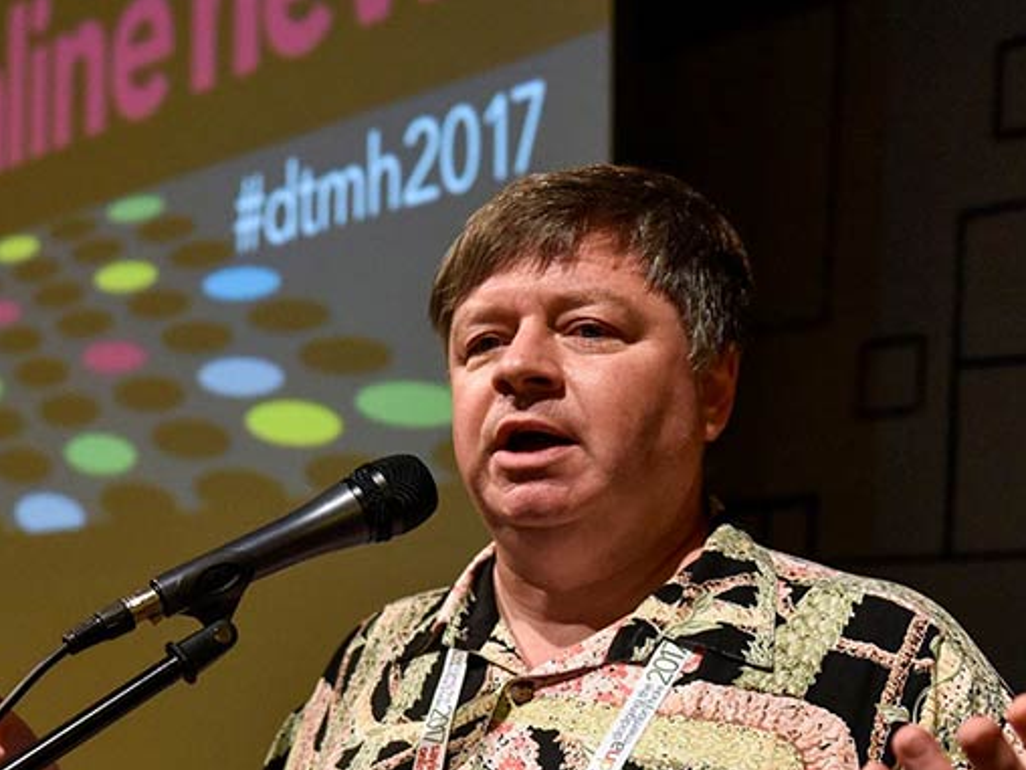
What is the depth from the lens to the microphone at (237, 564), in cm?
132.1
